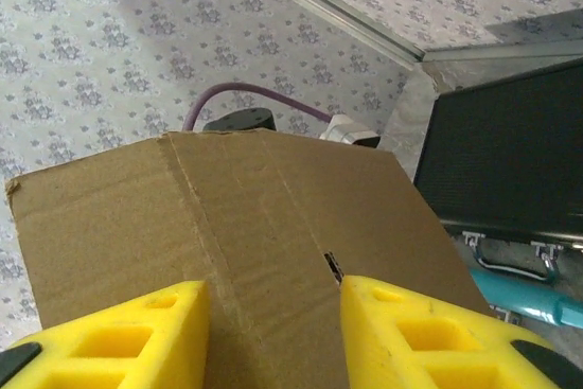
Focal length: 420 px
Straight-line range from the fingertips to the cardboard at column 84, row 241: 5.7 cm.
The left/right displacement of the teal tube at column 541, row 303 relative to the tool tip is 27.5 cm right.
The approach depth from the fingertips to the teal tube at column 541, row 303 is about 23.6 cm.
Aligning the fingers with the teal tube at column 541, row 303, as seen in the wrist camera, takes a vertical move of 25.7 cm down.
